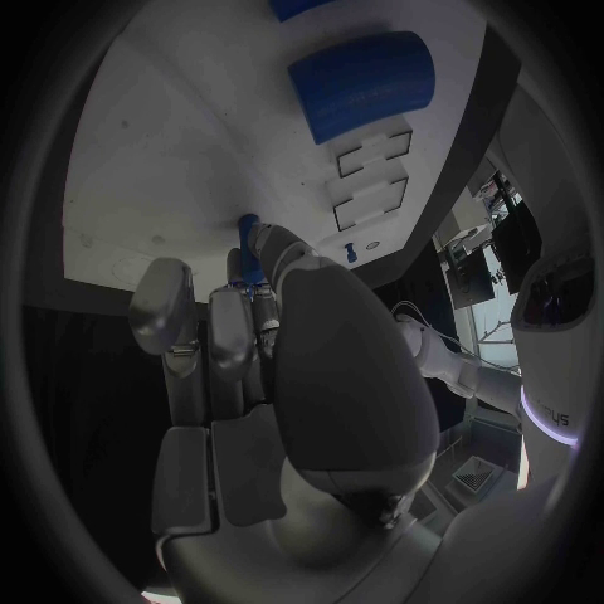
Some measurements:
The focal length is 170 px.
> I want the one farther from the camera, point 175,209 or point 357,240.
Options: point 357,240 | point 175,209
point 357,240
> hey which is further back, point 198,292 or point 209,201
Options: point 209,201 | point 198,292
point 198,292
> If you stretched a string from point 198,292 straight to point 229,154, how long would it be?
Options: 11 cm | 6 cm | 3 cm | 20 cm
20 cm
